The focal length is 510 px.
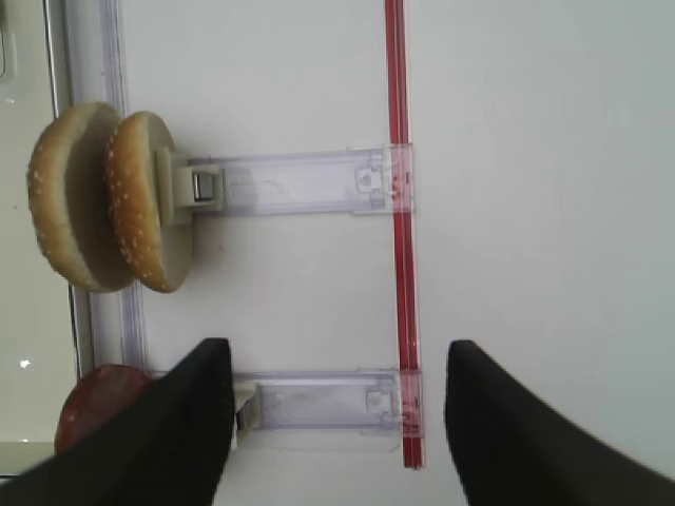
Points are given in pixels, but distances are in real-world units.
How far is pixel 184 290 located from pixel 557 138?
8.98 inches

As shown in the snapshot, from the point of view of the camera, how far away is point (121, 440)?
0.076 m

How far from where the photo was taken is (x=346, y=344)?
0.979ft

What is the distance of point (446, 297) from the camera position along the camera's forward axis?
0.291 m

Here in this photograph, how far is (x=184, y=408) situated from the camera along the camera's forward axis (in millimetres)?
87

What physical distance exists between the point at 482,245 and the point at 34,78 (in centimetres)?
27.8

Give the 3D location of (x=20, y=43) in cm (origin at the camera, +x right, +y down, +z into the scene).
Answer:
(-18.8, -11.4, 30.5)

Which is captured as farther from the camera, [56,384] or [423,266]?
[56,384]

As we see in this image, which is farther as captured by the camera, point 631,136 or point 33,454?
point 33,454

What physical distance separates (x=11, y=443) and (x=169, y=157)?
222 millimetres

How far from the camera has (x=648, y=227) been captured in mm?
279

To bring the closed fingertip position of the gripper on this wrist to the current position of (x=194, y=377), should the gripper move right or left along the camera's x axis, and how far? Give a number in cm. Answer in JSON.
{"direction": "left", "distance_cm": 2.7}

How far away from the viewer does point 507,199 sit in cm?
28.5

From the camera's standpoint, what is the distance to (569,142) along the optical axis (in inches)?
11.02

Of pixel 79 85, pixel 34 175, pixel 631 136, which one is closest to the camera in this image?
pixel 34 175

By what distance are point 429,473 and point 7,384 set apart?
12.46 inches

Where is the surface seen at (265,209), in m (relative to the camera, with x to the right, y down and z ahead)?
(-0.044, -0.016, 0.298)

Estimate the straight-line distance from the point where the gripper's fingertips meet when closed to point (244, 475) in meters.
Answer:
0.032

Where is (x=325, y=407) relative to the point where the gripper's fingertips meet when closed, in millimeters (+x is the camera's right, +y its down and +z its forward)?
(-9, 67, 182)

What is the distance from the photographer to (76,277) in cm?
22.9

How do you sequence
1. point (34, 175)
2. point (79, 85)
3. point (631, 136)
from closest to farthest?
point (34, 175) < point (631, 136) < point (79, 85)

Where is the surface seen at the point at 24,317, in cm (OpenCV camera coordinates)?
(-19.2, 4.9, 31.6)

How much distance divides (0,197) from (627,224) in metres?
0.361

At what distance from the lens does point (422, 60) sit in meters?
0.285

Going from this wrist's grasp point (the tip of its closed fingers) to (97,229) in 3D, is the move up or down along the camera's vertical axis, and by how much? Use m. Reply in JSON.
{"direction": "up", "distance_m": 0.036}

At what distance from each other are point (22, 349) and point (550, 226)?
320 millimetres

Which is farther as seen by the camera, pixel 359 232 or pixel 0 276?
pixel 0 276
